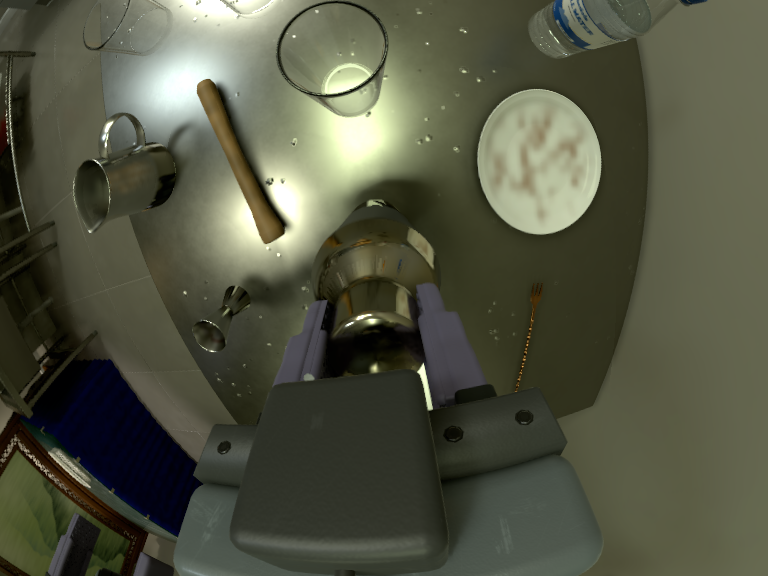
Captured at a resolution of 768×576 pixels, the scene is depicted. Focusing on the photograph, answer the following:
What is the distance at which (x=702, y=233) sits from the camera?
21.4 centimetres

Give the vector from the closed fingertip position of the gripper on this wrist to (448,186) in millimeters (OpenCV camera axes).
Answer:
(75, -125, 149)

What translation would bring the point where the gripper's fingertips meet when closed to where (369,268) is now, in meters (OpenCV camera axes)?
(-0.003, -0.024, -0.006)

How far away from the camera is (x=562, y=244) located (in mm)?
340

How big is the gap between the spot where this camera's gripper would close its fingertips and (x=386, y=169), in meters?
0.198

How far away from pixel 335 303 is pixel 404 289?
3.8 cm

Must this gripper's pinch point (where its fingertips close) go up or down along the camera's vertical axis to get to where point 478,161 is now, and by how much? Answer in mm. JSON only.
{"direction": "up", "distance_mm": 144}

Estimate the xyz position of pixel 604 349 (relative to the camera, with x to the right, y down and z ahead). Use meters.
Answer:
(0.408, 0.114, 0.434)

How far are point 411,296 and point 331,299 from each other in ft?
0.146

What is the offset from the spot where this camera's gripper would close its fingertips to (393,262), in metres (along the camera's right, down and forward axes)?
(0.009, -0.027, -0.004)

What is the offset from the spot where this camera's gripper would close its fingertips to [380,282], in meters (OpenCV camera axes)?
(0.002, -0.017, -0.016)

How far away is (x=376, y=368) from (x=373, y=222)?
8.6cm

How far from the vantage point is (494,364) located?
429 mm

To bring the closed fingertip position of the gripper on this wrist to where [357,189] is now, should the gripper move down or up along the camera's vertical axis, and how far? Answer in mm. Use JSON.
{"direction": "up", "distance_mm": 120}

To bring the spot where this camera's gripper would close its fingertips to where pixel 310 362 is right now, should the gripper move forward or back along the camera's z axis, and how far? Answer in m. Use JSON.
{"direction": "back", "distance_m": 0.048}

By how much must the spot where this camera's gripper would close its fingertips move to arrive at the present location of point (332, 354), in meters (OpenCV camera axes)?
(-0.018, 0.015, -0.032)

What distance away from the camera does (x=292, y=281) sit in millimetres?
354

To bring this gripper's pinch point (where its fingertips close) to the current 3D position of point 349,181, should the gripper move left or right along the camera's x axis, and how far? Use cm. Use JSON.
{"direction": "left", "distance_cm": 3.3}

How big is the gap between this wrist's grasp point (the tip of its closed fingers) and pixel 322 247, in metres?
0.055

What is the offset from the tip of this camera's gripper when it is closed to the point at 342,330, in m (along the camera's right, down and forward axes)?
(-0.013, 0.003, -0.037)
